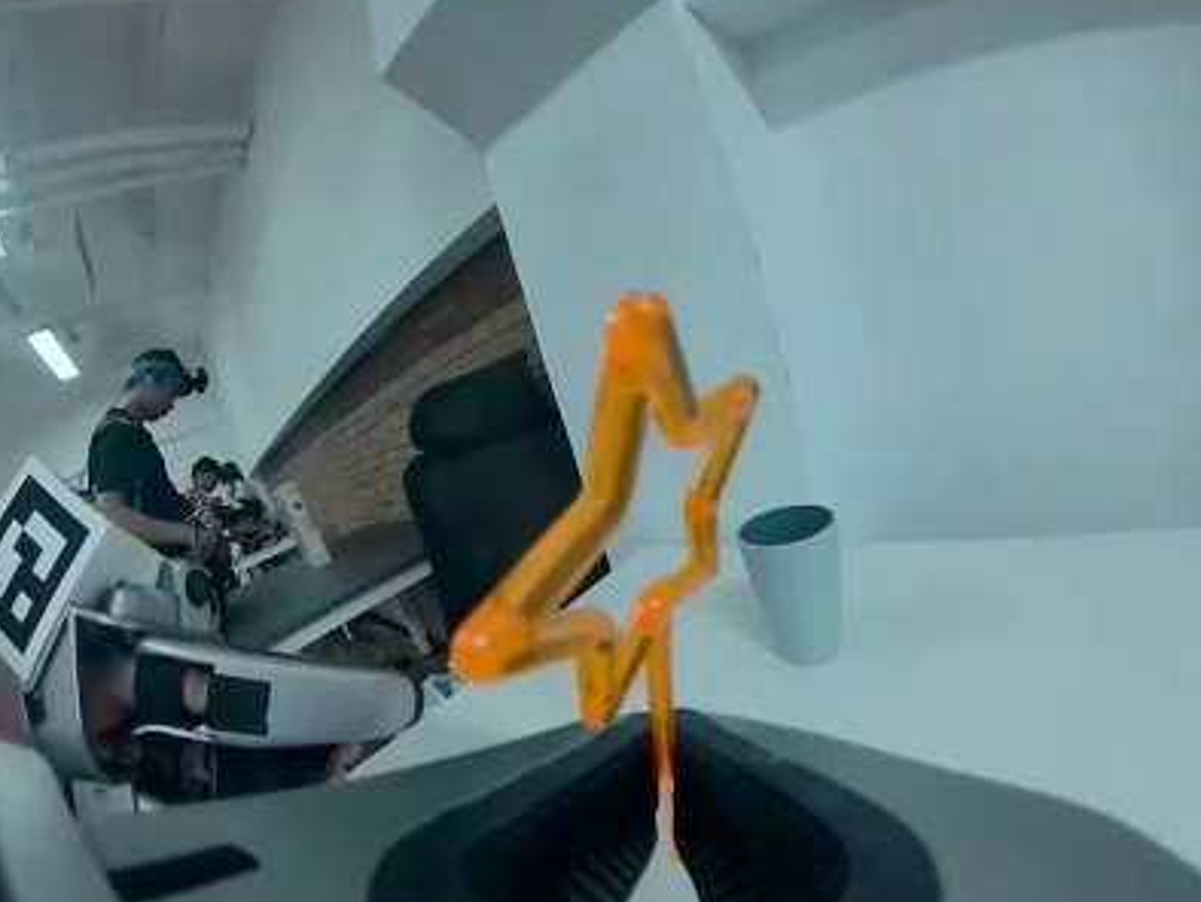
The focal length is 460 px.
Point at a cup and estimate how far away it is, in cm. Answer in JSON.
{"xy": [797, 577], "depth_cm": 32.5}
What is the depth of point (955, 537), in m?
0.628
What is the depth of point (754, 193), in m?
0.484
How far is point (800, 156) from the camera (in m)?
0.545
